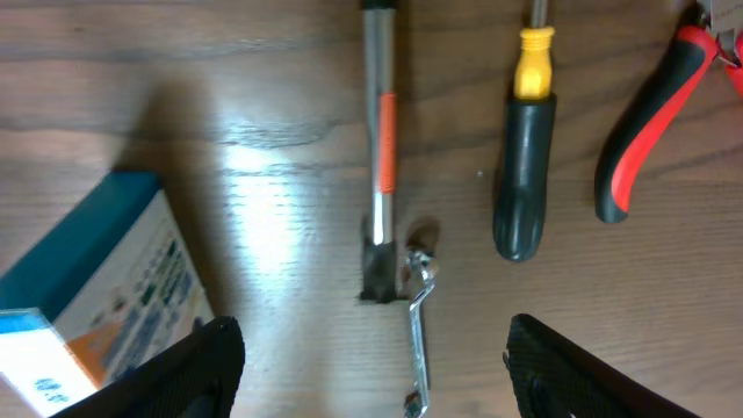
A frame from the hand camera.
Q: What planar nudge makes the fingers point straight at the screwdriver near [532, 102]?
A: Right by 5.9 centimetres, then up by 4.9 centimetres
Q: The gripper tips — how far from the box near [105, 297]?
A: ~8.7 centimetres
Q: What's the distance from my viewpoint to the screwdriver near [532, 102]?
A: ~13.6 centimetres
